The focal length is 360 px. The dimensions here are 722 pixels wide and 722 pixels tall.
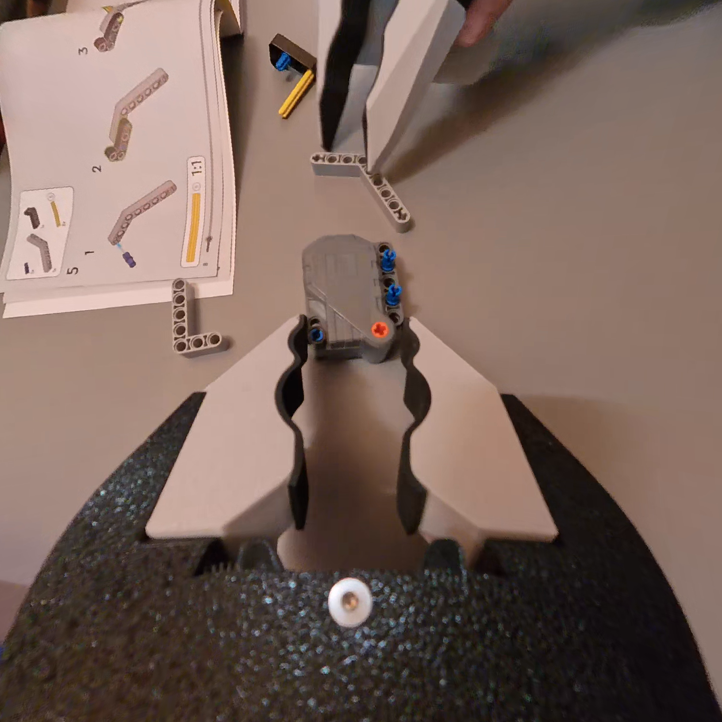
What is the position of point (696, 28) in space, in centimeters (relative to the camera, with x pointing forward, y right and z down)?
(19.0, 17.6, -17.5)

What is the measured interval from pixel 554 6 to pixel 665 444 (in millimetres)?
244

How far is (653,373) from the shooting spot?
14.5 centimetres

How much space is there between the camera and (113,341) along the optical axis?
0.173m

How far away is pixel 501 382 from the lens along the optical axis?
15.0 cm

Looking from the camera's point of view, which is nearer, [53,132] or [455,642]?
[455,642]

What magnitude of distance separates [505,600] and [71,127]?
0.923 ft

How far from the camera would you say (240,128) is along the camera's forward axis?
20.4cm

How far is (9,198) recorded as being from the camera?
0.673 ft

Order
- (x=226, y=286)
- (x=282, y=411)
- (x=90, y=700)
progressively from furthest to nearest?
(x=226, y=286)
(x=282, y=411)
(x=90, y=700)

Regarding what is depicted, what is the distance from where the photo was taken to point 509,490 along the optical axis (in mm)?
71

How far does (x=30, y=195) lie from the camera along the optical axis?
0.647ft

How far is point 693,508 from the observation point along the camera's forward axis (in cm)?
13.1

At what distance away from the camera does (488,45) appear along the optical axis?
161 mm

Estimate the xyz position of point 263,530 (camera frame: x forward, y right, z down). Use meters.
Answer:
(0.068, -0.019, 0.032)

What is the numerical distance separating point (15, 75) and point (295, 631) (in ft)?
0.990

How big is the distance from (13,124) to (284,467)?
0.873 feet

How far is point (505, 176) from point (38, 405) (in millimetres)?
252

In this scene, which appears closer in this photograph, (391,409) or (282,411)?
(282,411)

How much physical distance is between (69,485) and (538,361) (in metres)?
0.210

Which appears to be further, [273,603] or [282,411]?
[282,411]

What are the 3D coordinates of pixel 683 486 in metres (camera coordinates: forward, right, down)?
(0.133, 0.117, 0.046)

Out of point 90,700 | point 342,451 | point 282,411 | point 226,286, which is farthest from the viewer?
point 226,286
